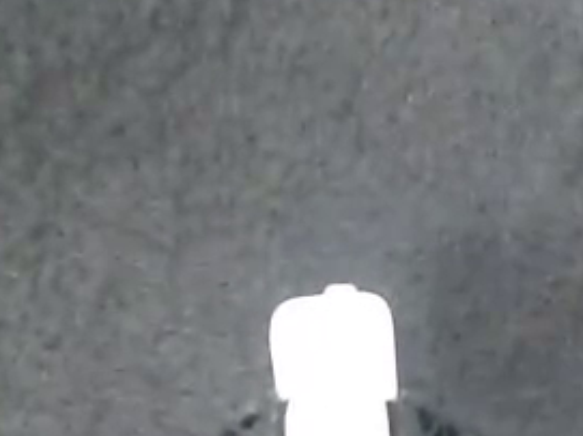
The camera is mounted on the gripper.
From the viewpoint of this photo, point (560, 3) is 144mm away.
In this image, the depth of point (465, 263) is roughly 149mm.
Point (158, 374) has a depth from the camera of 153mm.
